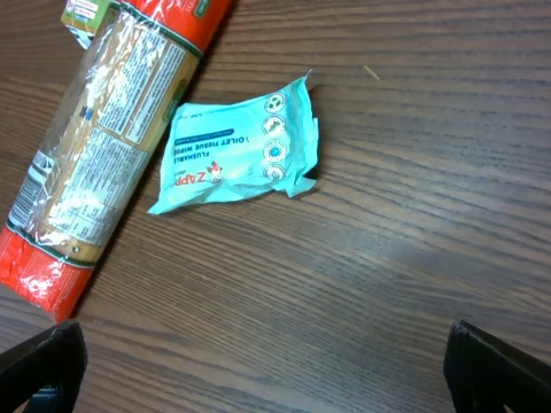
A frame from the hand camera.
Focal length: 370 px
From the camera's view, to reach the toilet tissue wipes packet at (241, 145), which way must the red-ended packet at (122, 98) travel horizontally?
right
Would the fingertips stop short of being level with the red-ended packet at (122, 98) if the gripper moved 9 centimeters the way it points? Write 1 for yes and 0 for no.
1
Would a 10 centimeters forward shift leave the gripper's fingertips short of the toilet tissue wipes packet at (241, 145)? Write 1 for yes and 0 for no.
1
